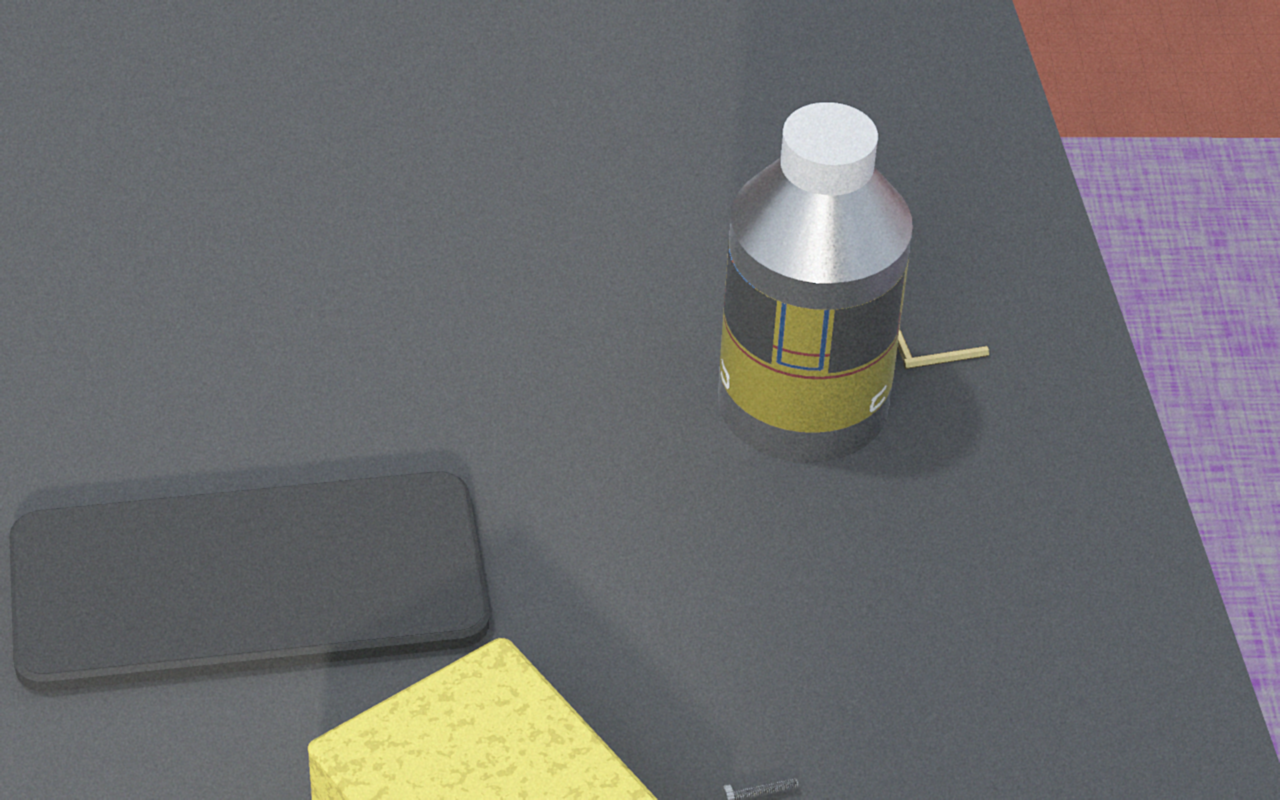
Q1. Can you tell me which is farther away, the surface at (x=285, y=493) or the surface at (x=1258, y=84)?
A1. the surface at (x=1258, y=84)

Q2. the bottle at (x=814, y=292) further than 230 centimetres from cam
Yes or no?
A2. no

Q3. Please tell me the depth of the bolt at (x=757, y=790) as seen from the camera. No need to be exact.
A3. 95 centimetres

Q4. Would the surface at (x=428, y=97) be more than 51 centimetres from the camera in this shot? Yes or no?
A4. yes

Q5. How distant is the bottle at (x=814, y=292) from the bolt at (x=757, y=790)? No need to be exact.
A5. 16 centimetres

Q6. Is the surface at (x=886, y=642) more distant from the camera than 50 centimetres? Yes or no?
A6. yes

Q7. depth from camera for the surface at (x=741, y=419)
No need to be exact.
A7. 106 centimetres

